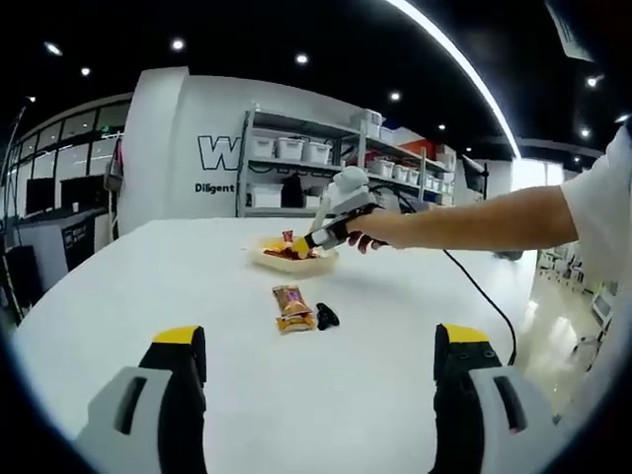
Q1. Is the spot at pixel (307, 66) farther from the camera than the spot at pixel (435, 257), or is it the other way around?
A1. That's the spot at pixel (307, 66).

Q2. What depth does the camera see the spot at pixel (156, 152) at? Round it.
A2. It's about 171 centimeters away.

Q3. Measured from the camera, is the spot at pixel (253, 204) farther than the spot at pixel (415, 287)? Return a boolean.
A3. true

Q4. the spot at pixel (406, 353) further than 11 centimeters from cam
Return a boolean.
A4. true

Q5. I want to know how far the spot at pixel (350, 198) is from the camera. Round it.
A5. Somewhere near 36 centimeters.

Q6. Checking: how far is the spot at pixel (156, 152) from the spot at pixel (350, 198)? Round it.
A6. Just about 254 centimeters.

